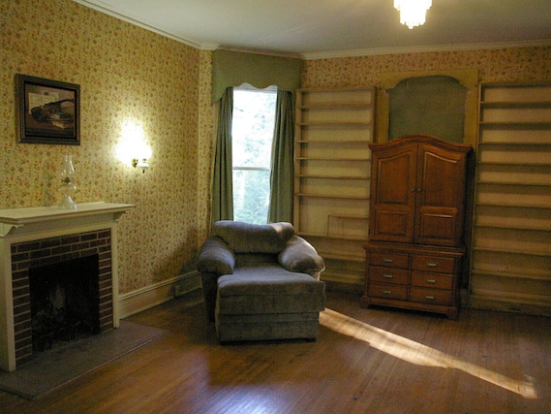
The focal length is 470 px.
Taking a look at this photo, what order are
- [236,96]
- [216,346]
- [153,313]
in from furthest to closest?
1. [236,96]
2. [153,313]
3. [216,346]

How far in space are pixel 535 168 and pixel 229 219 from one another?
3098 millimetres

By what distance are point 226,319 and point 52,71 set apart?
2215 millimetres

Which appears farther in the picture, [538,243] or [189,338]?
[538,243]

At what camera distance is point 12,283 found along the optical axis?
2946 mm

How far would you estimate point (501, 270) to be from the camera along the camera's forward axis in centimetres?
460

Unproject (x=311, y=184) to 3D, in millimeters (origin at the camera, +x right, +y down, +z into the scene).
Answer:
(404, -251, 5247)

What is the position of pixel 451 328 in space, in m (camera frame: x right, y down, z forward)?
(1.53, 1.05, 4.04)

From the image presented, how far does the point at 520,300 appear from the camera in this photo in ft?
14.8

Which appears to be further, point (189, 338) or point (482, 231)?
point (482, 231)

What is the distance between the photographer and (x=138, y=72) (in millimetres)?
4167

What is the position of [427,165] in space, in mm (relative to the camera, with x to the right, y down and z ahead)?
(1407, -385, 4310)

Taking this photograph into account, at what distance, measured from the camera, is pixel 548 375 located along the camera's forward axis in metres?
3.13

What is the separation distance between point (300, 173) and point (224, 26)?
5.85 feet

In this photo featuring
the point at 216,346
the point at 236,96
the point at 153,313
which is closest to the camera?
the point at 216,346

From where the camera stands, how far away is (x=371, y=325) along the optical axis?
13.4ft

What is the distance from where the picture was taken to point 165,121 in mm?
4526

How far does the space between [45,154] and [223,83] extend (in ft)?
7.03

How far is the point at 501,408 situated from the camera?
106 inches

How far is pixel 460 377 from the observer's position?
3.07 meters

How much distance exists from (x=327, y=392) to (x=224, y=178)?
110 inches

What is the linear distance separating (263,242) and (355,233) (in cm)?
120

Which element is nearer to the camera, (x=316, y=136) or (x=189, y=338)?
(x=189, y=338)
